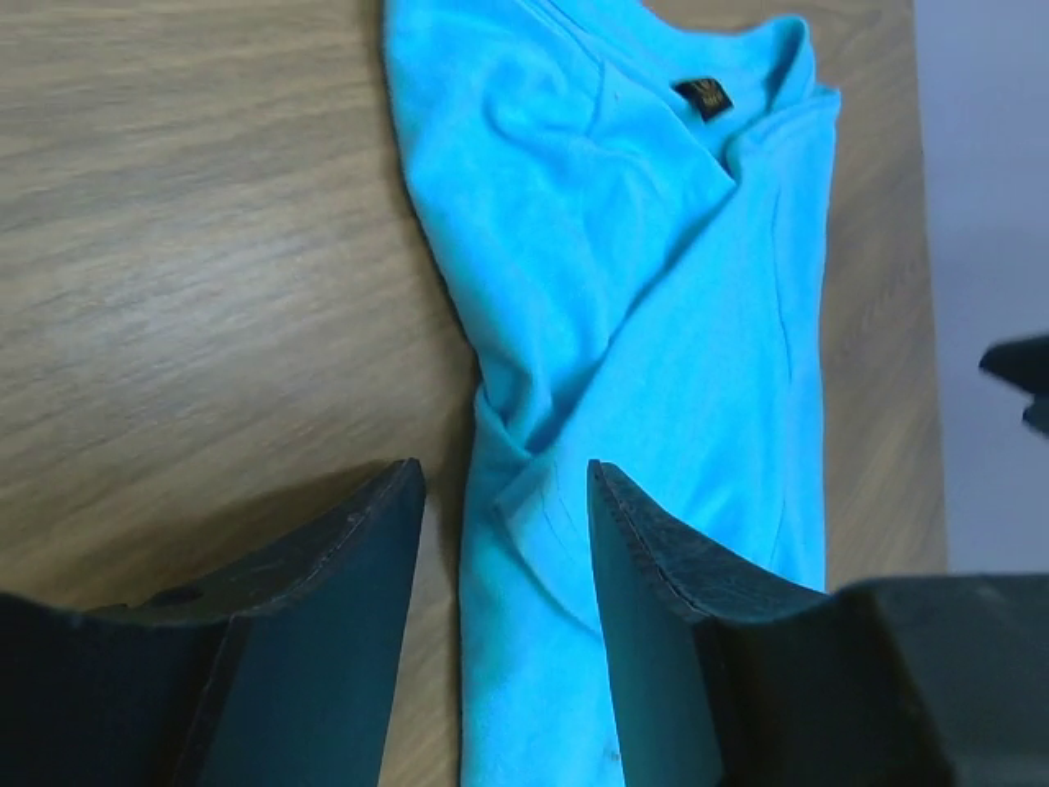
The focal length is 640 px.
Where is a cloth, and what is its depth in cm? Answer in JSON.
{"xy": [628, 245], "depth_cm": 19.1}
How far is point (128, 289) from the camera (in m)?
0.110
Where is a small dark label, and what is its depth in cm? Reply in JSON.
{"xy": [705, 94], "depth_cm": 21.7}
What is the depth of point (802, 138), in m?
0.271
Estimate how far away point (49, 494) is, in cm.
10.3
